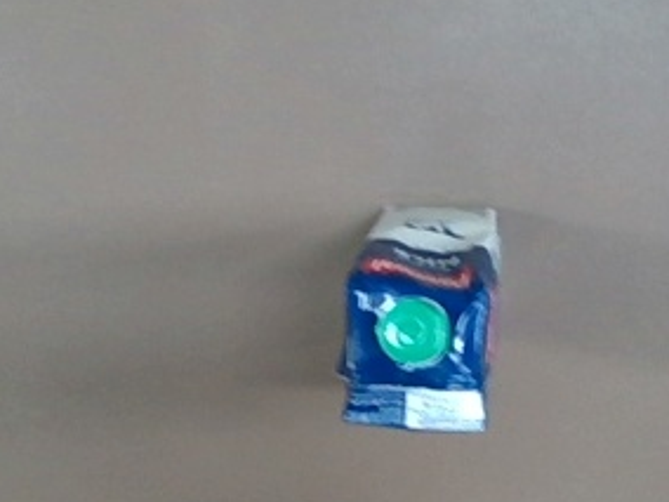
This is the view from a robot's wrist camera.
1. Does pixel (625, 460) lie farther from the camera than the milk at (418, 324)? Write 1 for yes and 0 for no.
1
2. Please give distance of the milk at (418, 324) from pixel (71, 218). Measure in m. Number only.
0.331
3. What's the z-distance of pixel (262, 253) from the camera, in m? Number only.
0.643
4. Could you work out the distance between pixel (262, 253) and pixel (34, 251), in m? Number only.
0.168
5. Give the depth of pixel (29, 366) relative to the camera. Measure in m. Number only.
0.682
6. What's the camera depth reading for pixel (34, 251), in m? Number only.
0.667
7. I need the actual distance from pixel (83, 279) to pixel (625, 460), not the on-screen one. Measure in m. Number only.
0.408
